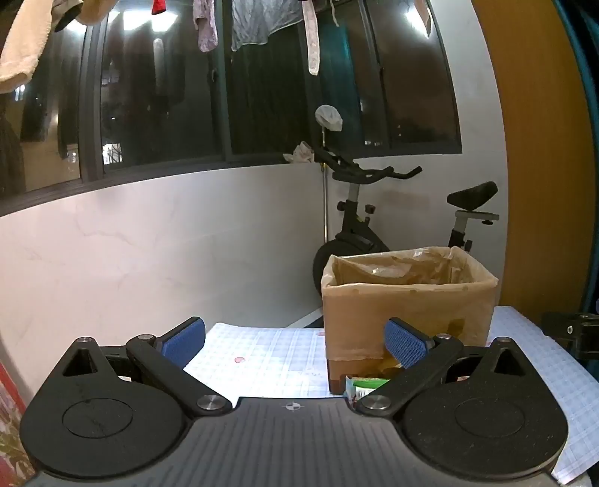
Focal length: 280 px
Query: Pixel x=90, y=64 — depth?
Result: 79.6 cm.
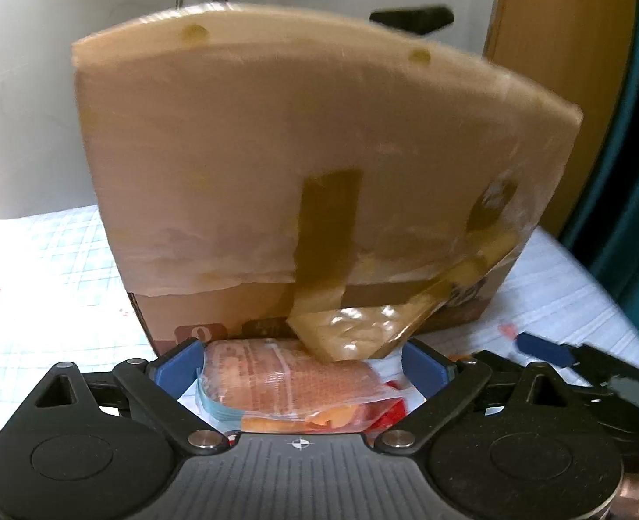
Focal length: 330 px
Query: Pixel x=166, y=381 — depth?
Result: 9.5 cm.
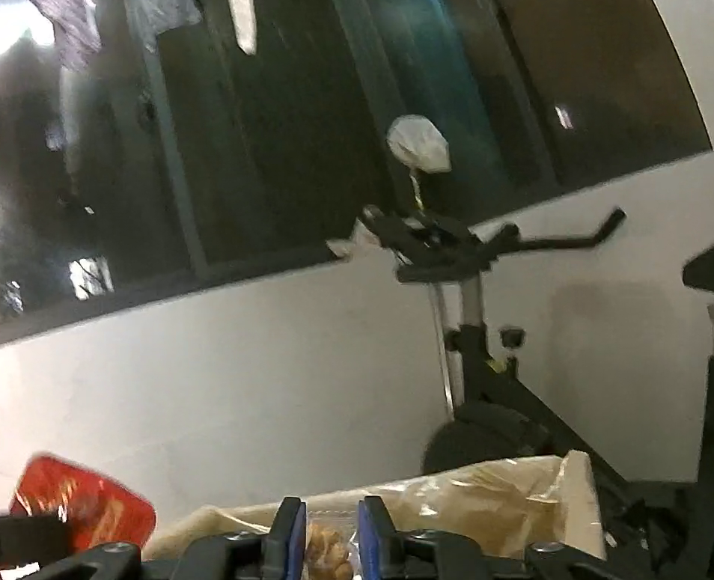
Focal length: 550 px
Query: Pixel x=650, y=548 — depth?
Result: 83.0 cm.
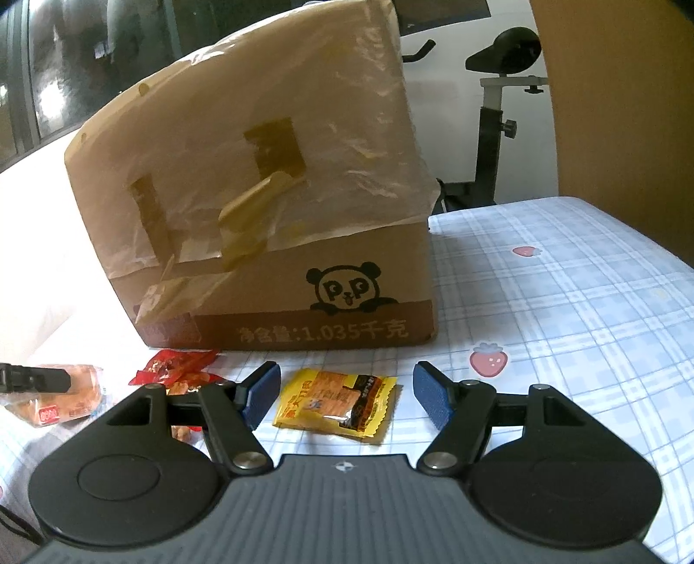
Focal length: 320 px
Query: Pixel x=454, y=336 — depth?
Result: 20.9 cm.
